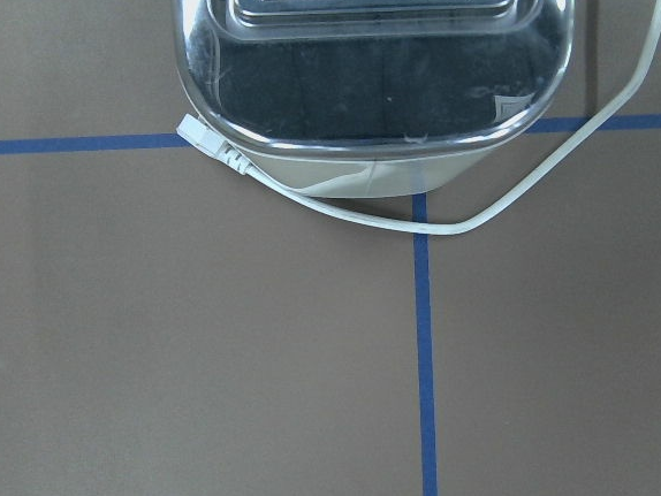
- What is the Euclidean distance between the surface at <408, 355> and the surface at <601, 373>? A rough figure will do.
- Approx. 137 millimeters
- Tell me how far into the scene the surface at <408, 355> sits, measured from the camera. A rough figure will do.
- Approx. 382 millimeters
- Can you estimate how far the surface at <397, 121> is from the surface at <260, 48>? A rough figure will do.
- Approx. 58 millimeters
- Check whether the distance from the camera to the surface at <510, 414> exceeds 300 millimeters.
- Yes
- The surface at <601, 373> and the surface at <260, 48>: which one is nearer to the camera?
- The surface at <260, 48>
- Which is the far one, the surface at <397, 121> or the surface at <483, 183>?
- The surface at <483, 183>
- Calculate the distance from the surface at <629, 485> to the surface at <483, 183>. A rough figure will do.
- Approx. 237 millimeters
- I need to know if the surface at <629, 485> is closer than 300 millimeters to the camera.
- No
